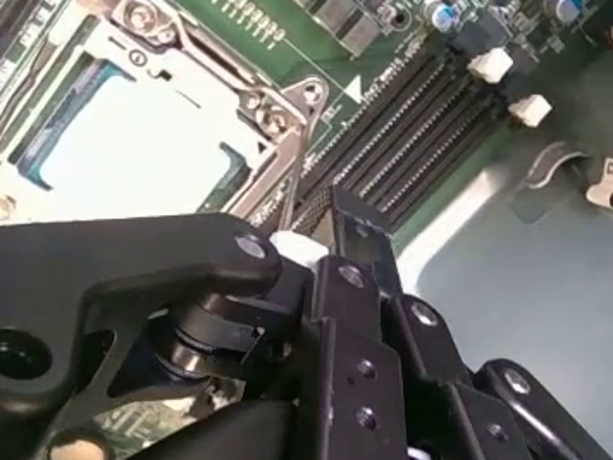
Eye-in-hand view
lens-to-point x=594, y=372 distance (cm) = 16
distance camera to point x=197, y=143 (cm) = 19
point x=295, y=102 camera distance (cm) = 20
